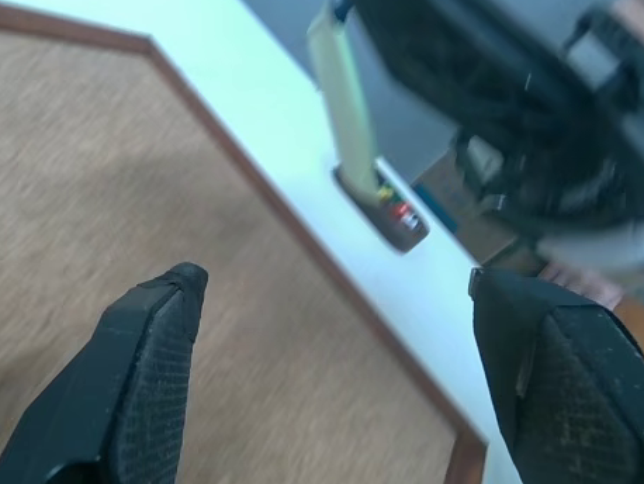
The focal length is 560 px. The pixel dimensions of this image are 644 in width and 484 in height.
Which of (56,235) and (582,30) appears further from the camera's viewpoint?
(56,235)

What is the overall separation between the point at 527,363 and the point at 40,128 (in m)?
0.196

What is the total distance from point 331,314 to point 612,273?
13.6 cm

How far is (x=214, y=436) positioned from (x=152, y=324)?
108 millimetres

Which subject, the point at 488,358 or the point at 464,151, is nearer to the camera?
the point at 488,358

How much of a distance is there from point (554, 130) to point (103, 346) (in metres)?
0.119

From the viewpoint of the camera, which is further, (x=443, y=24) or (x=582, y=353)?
(x=443, y=24)

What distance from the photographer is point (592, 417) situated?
65 mm

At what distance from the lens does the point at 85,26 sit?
28.1 cm

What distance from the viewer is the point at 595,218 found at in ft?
0.519

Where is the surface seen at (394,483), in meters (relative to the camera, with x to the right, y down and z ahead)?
(0.029, 0.096, 0.223)

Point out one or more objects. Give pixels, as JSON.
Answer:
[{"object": "green note", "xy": [340, 92]}]

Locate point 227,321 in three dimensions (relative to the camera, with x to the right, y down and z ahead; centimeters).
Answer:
(-3.7, 3.1, 21.2)

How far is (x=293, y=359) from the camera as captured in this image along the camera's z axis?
0.745ft

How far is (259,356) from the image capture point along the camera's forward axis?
0.212m

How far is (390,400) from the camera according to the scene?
0.863 ft

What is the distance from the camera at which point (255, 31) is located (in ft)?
1.910

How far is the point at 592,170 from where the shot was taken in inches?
5.86
